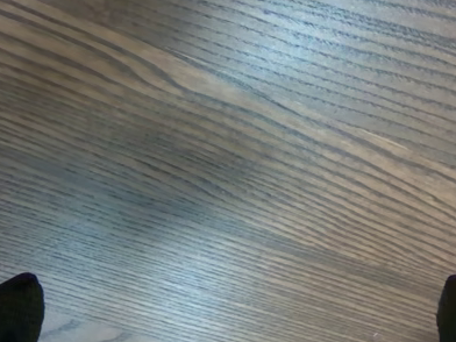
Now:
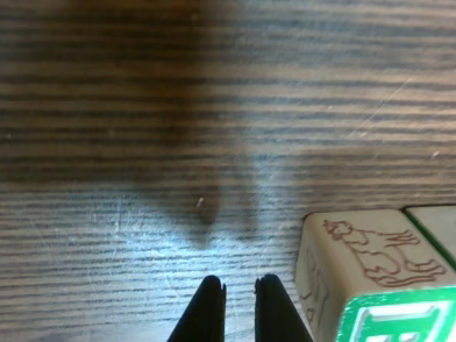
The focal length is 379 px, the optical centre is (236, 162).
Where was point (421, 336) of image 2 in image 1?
out of view
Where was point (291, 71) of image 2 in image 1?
[427, 301]
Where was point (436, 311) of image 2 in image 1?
out of view
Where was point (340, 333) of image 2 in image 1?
out of view
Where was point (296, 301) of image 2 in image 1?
out of view
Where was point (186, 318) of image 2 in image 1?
on the gripper
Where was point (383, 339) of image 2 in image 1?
out of view
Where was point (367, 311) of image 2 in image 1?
out of view
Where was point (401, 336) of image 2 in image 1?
out of view
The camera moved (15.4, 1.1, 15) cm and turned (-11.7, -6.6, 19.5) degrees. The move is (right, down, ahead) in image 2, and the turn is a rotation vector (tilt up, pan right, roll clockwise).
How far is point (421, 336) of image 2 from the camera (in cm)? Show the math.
Match in image 1: out of view, so can't triangulate
Depth ~ 8.9 cm
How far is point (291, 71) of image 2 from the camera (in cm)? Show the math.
Match in image 1: (427, 301)
Lens distortion: small
With the camera's turn undone = (427, 301) rotated by (11.7, 6.6, -19.5) degrees = (501, 146)
Shift in x = 501 - 291 = 210 px
Pixels from centre = 501 - 236 = 265 px
Depth = (focal length * move right - pixels from centre * move ahead) / shift = (379 * 15.4 - 265 * 15) / 210 = (5836.6 - 3975) / 210 = 1861.6 / 210 = 8.9 cm
